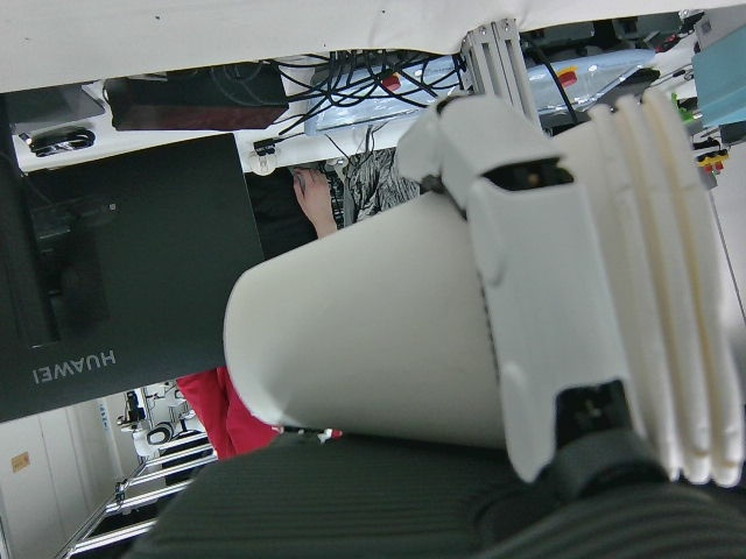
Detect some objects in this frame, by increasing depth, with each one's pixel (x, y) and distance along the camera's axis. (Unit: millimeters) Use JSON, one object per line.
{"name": "black box", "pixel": [233, 97], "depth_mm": 706}
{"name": "black Huawei monitor", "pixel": [140, 255], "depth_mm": 714}
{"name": "light blue box", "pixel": [380, 108], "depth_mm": 953}
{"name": "light blue box", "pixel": [719, 71], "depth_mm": 972}

